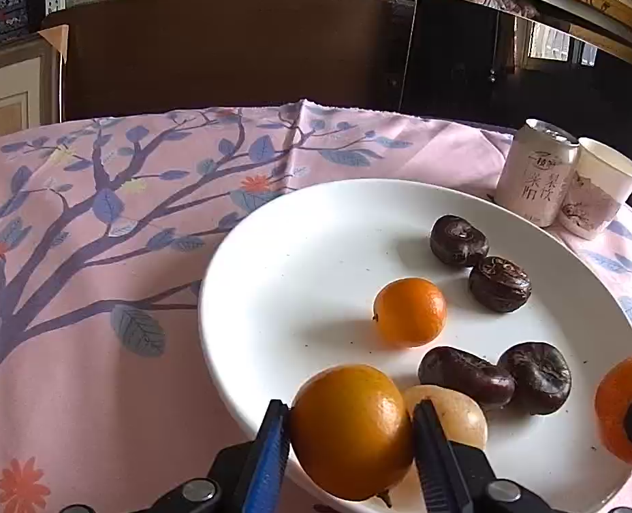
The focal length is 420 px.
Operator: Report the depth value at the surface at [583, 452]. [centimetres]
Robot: 16.3 centimetres
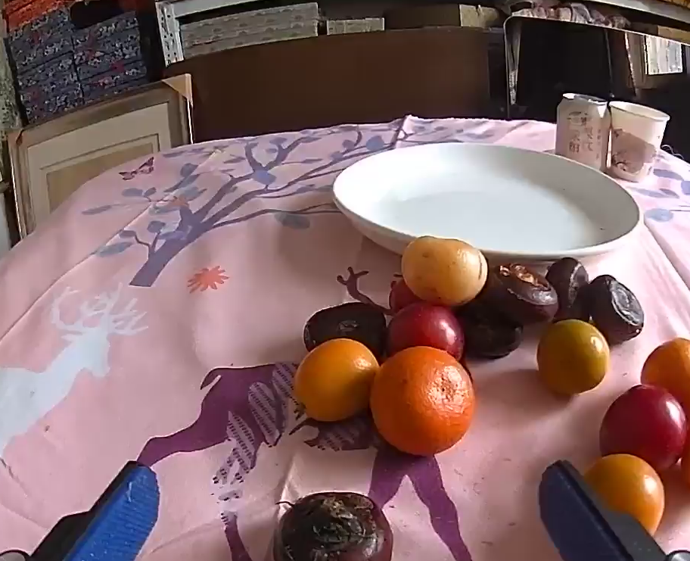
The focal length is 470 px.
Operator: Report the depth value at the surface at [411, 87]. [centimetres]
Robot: 119.4 centimetres
